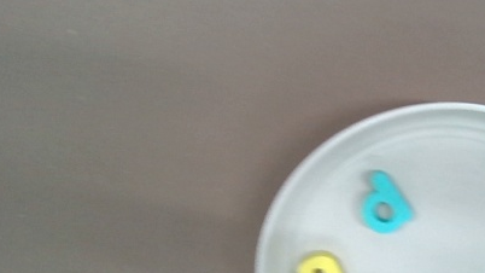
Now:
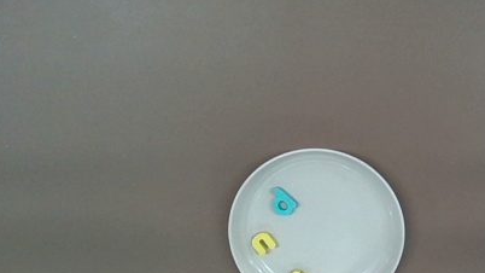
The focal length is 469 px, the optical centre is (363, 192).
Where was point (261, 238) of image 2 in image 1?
[319, 266]
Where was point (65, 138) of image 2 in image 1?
out of view
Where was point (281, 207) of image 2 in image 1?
[379, 214]
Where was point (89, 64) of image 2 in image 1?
out of view
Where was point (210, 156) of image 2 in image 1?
[252, 77]
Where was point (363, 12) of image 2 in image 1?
out of view
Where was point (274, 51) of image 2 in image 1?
out of view
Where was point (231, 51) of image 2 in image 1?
out of view
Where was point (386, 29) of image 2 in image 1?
out of view
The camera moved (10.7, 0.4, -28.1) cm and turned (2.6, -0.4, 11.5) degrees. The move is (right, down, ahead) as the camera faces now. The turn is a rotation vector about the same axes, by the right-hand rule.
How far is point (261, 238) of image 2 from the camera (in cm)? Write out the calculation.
Match in image 1: (319, 266)
Lens distortion: small
Without the rotation = (319, 266) rotated by (-2.6, 0.4, -11.5) degrees = (340, 295)
Shift in x = 340 - 261 = 79 px
Pixels from centre = 340 - 363 = -23 px
Depth = (focal length * move right - pixels from centre * move ahead) / shift = (469 * 10.7 - (-23) * (-28.1)) / 79 = (5018.3 - 646.3) / 79 = 4372 / 79 = 55.3 cm
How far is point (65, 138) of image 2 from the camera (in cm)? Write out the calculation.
Match in image 1: out of view, so can't triangulate
Depth ~ 52.1 cm
